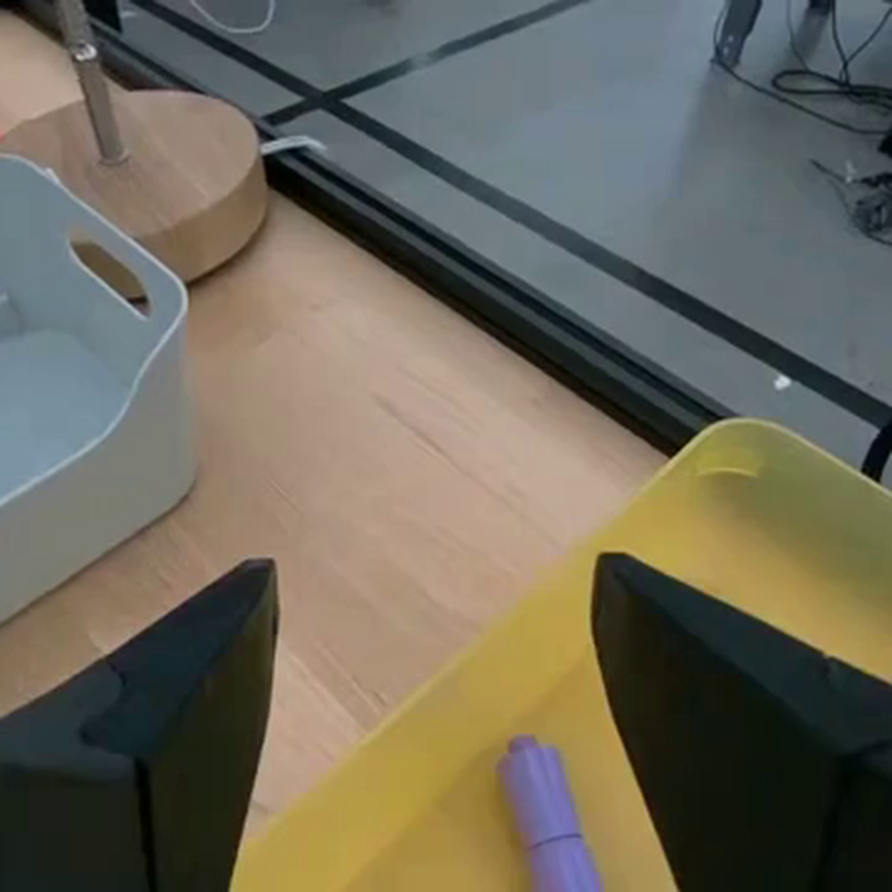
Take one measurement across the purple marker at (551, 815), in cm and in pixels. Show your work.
Real size: about 1.6 cm
Edge pixels: (516, 827), (575, 808)
Size in pixels = sqrt((575 - 516)^2 + (827 - 808)^2) = 62 px
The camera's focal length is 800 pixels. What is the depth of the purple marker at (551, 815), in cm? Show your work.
Depth = focal length * real size / size in pixels = 800 * 1.6 / 62 = 20.6 cm
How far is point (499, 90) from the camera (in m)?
2.263
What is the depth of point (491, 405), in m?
0.321
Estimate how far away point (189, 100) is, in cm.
41.4
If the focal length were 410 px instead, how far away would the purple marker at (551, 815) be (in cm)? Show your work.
Depth = focal length * real size / size in pixels = 410 * 1.6 / 62 = 10.6 cm
